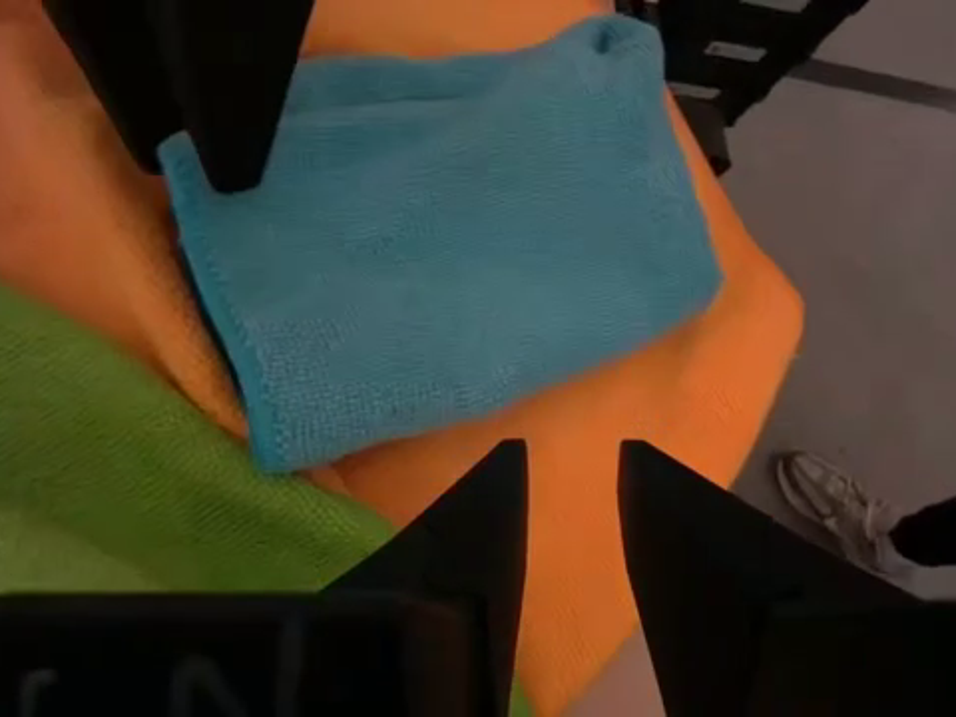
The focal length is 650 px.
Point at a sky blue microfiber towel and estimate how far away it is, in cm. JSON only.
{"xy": [461, 249], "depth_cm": 19.1}
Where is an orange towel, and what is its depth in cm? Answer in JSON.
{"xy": [12, 182], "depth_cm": 17.9}
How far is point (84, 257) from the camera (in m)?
0.178
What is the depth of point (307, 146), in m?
0.178
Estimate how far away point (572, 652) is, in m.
0.187
